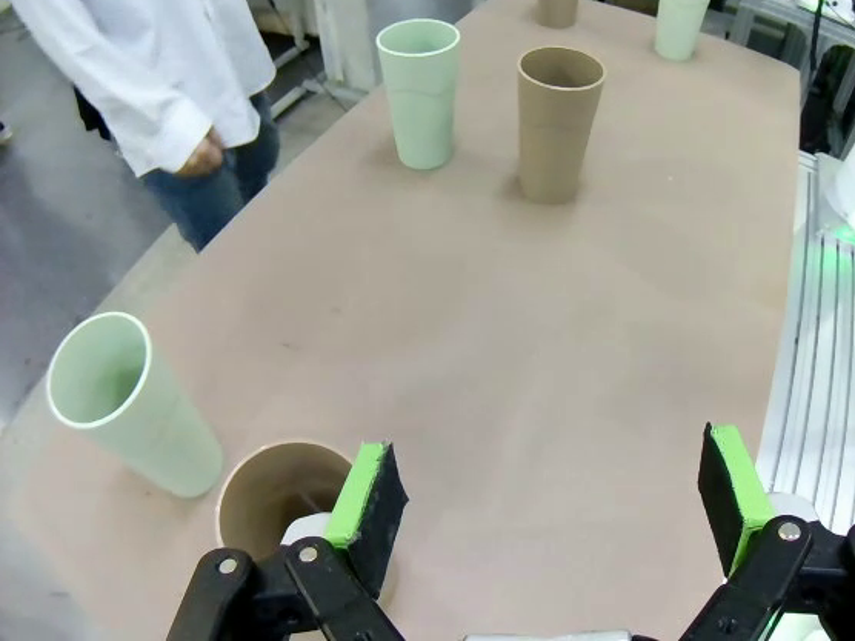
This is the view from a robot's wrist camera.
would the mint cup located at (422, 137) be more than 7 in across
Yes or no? No
